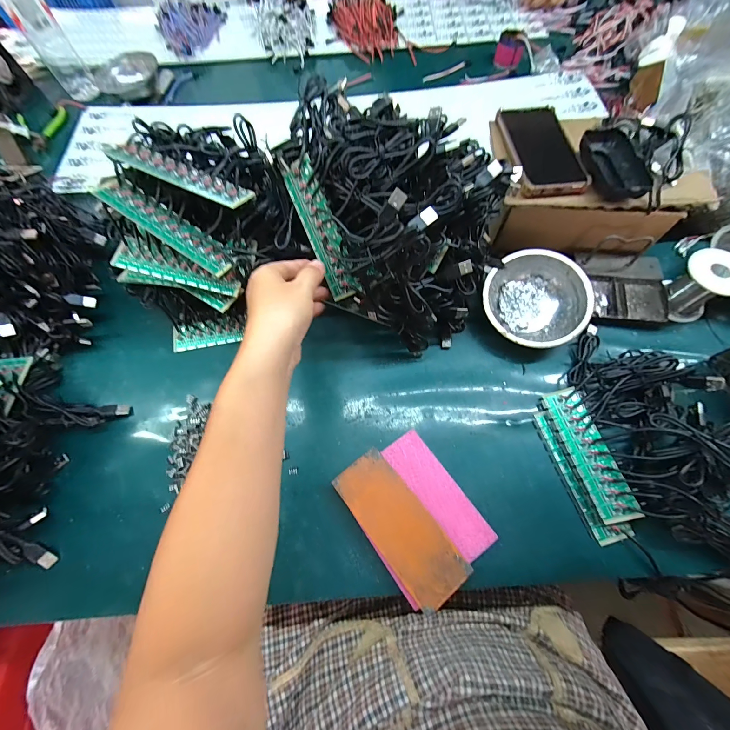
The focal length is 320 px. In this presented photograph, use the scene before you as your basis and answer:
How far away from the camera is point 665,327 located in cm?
42.3

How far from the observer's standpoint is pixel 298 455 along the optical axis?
1.228 ft

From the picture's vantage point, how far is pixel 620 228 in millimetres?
419

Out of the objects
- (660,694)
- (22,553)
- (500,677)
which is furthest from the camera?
(660,694)

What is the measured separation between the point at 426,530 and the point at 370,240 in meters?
0.286

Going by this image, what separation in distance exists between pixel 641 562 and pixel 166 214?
0.602 metres

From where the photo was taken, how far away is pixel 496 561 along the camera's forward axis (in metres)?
0.323

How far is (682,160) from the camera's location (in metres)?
0.387

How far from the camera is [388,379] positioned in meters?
0.411

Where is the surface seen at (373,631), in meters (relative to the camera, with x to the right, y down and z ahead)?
(0.010, 0.325, 0.386)

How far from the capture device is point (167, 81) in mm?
683

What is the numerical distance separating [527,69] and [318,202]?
66.7 cm

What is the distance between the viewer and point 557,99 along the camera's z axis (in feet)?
1.970

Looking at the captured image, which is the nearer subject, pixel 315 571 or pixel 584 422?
pixel 315 571

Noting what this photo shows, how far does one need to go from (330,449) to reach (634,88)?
2.812ft

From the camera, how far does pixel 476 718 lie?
0.897 ft

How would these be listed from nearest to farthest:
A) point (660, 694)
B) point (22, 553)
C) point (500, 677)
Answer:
point (500, 677) → point (22, 553) → point (660, 694)

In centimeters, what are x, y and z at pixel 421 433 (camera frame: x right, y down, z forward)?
(6.8, 8.1, 37.9)

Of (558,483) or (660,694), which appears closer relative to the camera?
(558,483)

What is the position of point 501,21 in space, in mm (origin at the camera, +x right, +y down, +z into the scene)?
(318, -797, 735)

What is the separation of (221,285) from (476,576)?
40.8cm

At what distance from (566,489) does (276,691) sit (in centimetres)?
38.5
